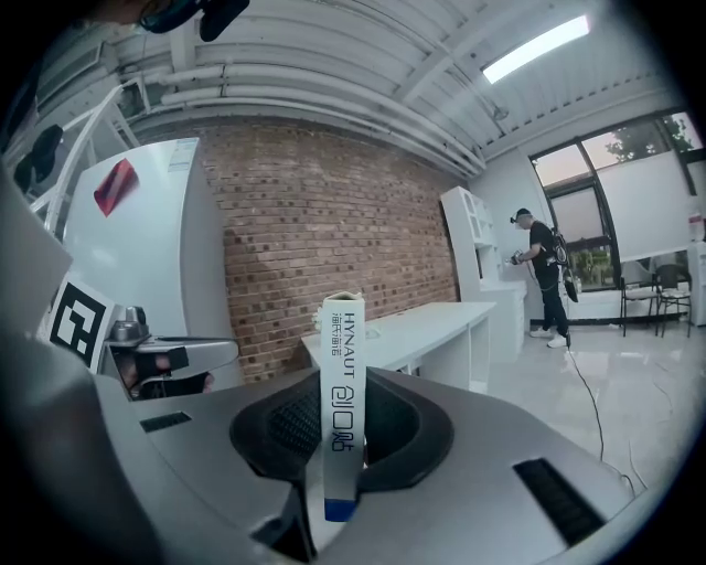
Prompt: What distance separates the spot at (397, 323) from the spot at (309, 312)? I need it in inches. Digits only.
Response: 21.2

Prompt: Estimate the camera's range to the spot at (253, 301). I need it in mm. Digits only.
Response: 864

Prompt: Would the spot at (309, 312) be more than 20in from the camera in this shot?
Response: Yes.

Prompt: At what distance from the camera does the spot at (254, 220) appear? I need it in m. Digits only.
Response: 0.886

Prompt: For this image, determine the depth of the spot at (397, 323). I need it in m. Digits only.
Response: 0.960

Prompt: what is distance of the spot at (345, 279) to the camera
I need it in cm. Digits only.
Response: 112.8

